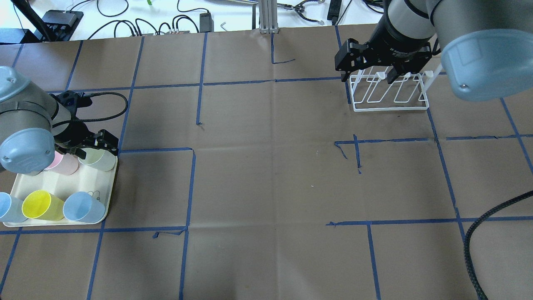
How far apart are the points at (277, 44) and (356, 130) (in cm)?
42.7
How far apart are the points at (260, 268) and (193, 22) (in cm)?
99.4
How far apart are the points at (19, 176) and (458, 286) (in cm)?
126.3
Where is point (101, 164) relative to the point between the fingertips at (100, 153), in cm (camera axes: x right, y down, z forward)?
-1.4, 3.1, 3.1
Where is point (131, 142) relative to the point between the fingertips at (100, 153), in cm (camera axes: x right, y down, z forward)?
3.3, -3.4, 11.4
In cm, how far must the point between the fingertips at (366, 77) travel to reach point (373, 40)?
13.0
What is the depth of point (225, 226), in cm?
79.5
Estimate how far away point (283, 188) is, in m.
0.828
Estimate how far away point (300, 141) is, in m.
0.885
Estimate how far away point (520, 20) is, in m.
0.248
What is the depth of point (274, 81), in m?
0.984
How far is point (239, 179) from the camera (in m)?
0.846
